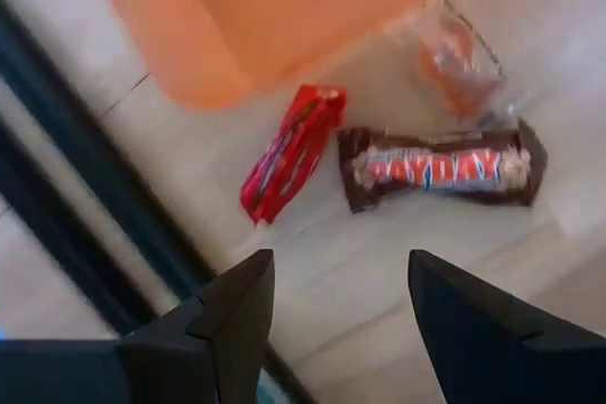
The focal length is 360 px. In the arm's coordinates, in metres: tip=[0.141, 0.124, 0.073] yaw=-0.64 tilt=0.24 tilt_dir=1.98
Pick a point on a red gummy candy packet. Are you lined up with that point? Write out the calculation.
Red gummy candy packet: at (286, 163)
Where the gripper would land: (366, 208)
Gap right in the picture ≈ -0.035 m
Gap up in the picture ≈ 0.024 m
Picture right, in the arm's axes = (cos(yaw), sin(yaw)) = (cos(-0.64), sin(-0.64)) = (0.802, -0.597)
Picture up, in the arm's axes = (-sin(yaw), cos(yaw)) = (0.597, 0.802)
Move = gap right × picture right + gap up × picture up = -0.035 × (0.802, -0.597) + 0.024 × (0.597, 0.802) = (-0.014, 0.040) m
New position = tip + move = (0.141, 0.124) + (-0.014, 0.040) = (0.127, 0.164) m
Distance to move = √((-0.014)² + 0.040²) = 0.042 m
Lined up (within 0.02 m)? 0.042 ≥ 0.02, so no
